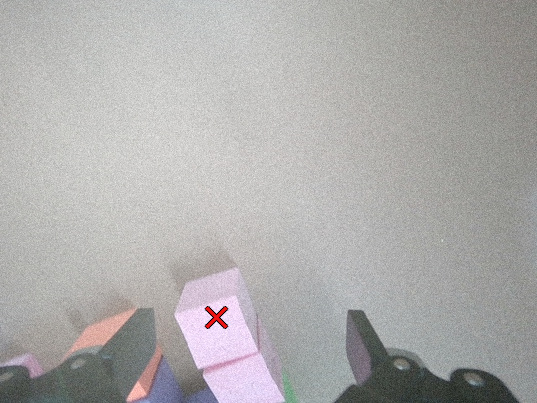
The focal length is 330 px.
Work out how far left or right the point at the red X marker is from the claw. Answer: left 38 millimetres
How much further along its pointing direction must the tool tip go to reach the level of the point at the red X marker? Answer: 120 millimetres
